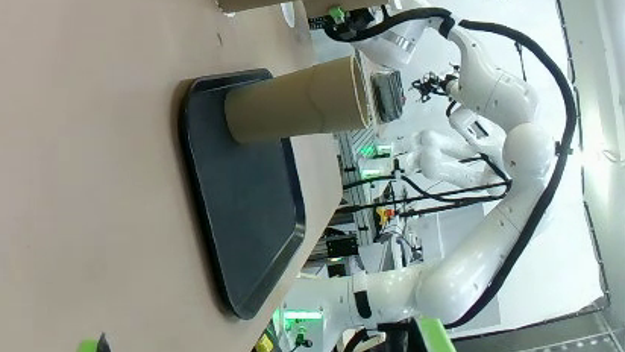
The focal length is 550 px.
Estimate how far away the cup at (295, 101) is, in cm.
62.1
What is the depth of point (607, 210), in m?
3.681
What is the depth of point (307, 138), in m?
1.044
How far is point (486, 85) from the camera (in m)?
1.097
